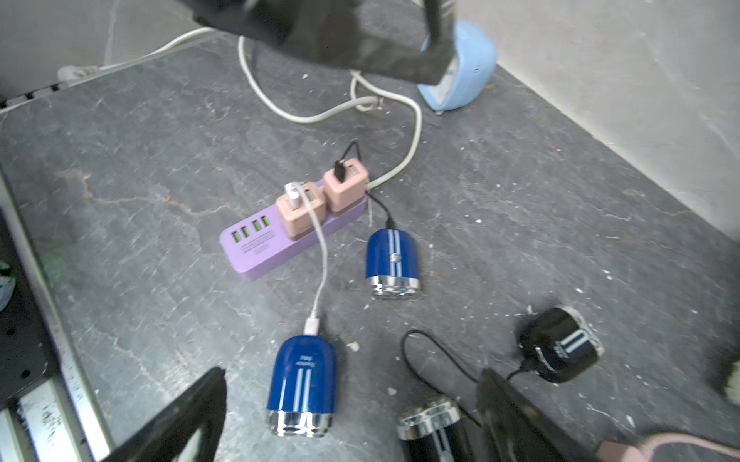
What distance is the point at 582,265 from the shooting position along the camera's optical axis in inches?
13.05

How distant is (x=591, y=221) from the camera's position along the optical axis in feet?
1.192

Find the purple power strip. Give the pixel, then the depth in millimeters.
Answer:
(256, 247), 253 millimeters

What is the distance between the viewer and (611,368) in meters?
0.281

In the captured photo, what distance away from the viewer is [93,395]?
0.216m

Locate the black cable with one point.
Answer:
(382, 205)

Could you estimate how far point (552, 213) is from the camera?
35.9cm

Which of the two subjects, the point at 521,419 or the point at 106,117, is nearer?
the point at 521,419

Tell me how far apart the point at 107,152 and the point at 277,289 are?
26.3 cm

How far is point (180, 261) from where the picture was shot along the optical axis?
0.268 metres

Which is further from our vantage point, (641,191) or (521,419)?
(641,191)

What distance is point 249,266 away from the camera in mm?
245

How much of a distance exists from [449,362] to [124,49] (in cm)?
64.2

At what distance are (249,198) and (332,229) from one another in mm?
106

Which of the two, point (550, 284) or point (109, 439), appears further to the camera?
point (550, 284)

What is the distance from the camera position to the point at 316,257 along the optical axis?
0.948 ft

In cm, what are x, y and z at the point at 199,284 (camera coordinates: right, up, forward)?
(-15.8, -5.0, 26.2)

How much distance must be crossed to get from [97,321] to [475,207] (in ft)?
1.393

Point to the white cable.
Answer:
(325, 260)

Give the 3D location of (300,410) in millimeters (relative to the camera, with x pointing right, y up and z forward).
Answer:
(-43, -127, 196)

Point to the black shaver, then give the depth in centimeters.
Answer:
(561,347), 25.0 centimeters
